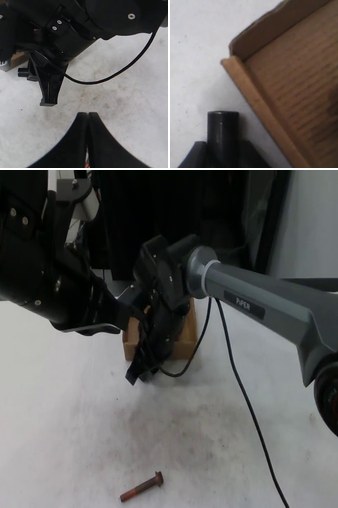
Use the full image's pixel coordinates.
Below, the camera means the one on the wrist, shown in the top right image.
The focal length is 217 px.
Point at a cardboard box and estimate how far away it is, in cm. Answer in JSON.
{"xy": [303, 75], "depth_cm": 12.4}
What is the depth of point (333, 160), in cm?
12.3
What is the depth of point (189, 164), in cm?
9.0
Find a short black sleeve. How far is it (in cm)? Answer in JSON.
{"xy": [223, 133], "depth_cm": 11.1}
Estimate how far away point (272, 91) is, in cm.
12.4
